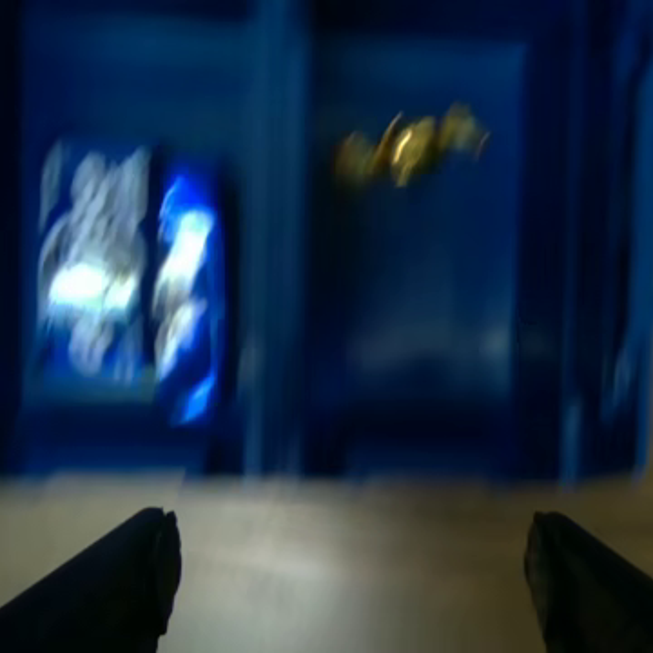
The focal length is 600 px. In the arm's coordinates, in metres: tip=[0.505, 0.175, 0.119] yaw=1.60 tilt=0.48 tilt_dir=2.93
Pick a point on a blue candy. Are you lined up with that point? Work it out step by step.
Blue candy: pixel (127, 272)
Where the gripper would land: (323, 404)
Offset right in the image ≈ -0.065 m
Offset up in the image ≈ 0.046 m
Image right, in the arm's axes = (cos(yaw), sin(yaw)) = (cos(1.60), sin(1.60)) = (-0.029, 1.000)
Image up, in the arm's axes = (-sin(yaw), cos(yaw)) = (-1.000, -0.029)
Move = offset right × image right + offset up × image up = -0.065 × (-0.029, 1.000) + 0.046 × (-1.000, -0.029) = (-0.044, -0.066) m
New position = tip + move = (0.505, 0.175) + (-0.044, -0.066) = (0.461, 0.109) m
Length of the move = √((-0.044)² + (-0.066)²) = 0.079 m
Lined up (within 0.02 m)? 0.079 ≥ 0.02, so no
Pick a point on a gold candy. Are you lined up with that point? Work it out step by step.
Gold candy: pixel (407, 147)
Where the gripper would land: (323, 404)
Offset right in the image ≈ 0.029 m
Offset up in the image ≈ 0.095 m
Image right, in the arm's axes = (cos(yaw), sin(yaw)) = (cos(1.60), sin(1.60)) = (-0.029, 1.000)
Image up, in the arm's axes = (-sin(yaw), cos(yaw)) = (-1.000, -0.029)
Move = offset right × image right + offset up × image up = 0.029 × (-0.029, 1.000) + 0.095 × (-1.000, -0.029) = (-0.096, 0.026) m
New position = tip + move = (0.505, 0.175) + (-0.096, 0.026) = (0.409, 0.201) m
Length of the move = √((-0.096)² + 0.026²) = 0.099 m
Lined up (within 0.02 m)? 0.099 ≥ 0.02, so no
